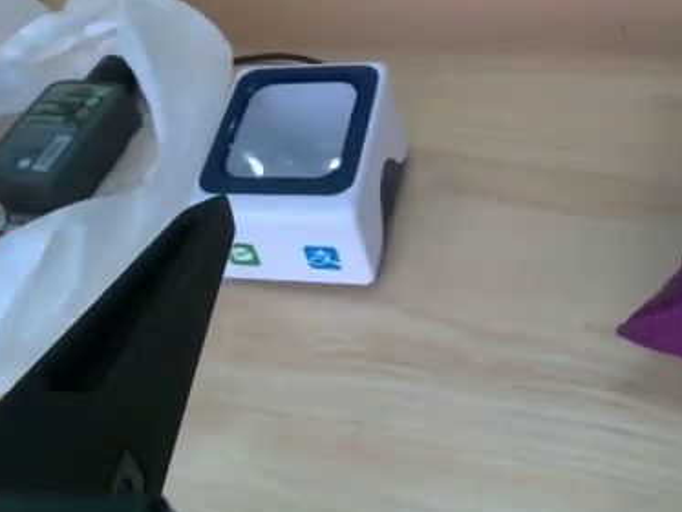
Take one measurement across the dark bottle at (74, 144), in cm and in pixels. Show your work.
Actual size ≈ 7.5 cm
Endpoints: (30, 105), (107, 174)
Size in pixels = sqrt((107 - 30)^2 + (174 - 105)^2) = 103 px
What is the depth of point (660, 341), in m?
0.248
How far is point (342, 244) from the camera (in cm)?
29.7
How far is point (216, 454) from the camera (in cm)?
28.0
